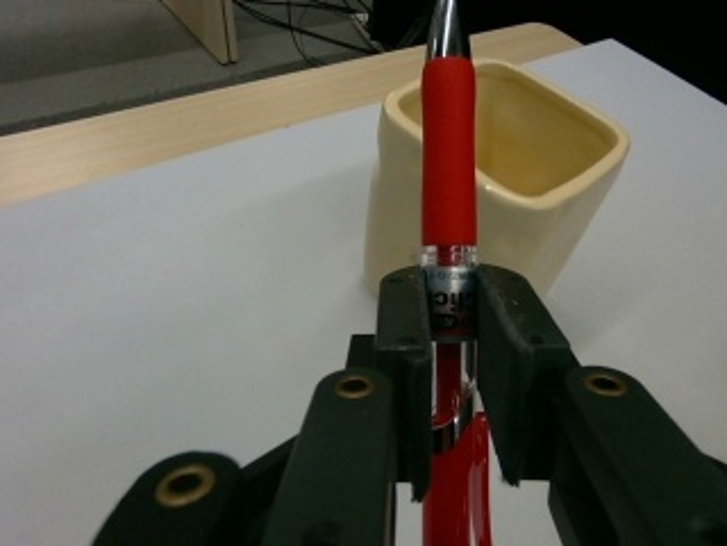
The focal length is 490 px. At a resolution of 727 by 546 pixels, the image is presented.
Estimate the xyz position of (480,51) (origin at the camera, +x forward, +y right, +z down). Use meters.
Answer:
(0.517, 0.126, -0.237)

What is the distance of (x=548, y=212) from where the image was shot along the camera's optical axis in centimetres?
16.3

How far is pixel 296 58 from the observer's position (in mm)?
1798

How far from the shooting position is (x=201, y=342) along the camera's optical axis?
24.6 centimetres

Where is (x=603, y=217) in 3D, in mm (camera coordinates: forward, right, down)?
(331, 168, -39)

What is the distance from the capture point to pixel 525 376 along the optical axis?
0.068 meters

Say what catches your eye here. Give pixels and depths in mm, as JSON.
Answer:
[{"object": "pen", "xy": [448, 183], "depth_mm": 86}, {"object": "cup", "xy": [507, 171], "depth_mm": 251}]

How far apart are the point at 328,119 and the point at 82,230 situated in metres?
0.182

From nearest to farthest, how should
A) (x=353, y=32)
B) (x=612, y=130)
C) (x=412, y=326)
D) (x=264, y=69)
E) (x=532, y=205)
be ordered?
(x=412, y=326)
(x=532, y=205)
(x=612, y=130)
(x=264, y=69)
(x=353, y=32)

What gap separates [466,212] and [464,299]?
15 millimetres

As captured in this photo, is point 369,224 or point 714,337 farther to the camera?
point 714,337

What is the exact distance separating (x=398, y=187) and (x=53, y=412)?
0.568ft

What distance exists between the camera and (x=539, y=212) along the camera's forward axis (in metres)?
0.161

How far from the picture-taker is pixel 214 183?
0.320 meters

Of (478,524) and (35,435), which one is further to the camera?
(35,435)

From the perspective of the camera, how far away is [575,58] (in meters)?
0.490

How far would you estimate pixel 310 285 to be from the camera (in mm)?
274

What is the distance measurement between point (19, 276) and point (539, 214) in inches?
9.95
